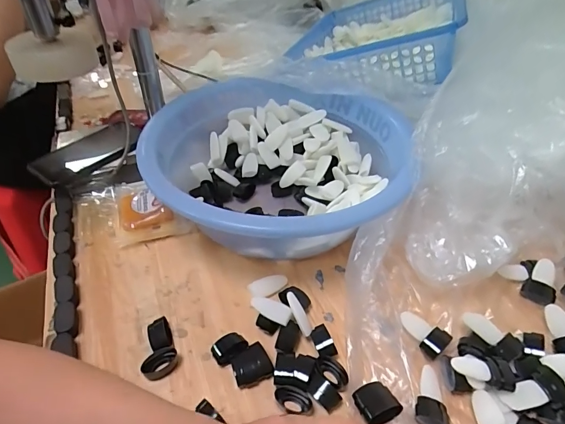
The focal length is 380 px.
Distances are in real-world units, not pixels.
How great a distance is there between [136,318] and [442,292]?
343 mm

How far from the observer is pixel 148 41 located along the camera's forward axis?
1.527 feet

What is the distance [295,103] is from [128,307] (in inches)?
15.41

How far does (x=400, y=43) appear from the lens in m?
0.54

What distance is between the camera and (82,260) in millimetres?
471

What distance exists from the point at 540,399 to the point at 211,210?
33.8cm

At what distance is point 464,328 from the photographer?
15.69 inches

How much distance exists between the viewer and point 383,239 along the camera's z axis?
14.87 inches

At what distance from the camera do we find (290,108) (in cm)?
62.1

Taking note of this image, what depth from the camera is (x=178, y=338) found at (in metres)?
0.39

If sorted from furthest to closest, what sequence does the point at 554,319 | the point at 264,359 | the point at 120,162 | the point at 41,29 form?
the point at 120,162 > the point at 41,29 > the point at 554,319 > the point at 264,359

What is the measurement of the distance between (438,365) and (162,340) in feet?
0.89

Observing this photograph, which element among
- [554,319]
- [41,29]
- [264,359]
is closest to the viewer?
[264,359]

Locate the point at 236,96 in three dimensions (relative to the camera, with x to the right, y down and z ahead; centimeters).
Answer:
(-7.8, -19.6, 63.5)

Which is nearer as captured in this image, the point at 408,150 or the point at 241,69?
the point at 408,150

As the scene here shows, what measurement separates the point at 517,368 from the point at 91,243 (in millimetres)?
493

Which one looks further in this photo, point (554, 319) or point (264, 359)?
point (554, 319)

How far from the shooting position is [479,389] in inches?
13.06

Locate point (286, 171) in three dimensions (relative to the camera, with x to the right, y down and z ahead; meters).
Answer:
(0.006, -0.060, 0.561)

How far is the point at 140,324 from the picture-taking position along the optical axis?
1.319 ft

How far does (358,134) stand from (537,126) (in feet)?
0.81

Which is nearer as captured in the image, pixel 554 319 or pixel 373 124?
pixel 554 319

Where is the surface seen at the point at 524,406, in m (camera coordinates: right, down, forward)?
(0.207, 0.166, 0.322)
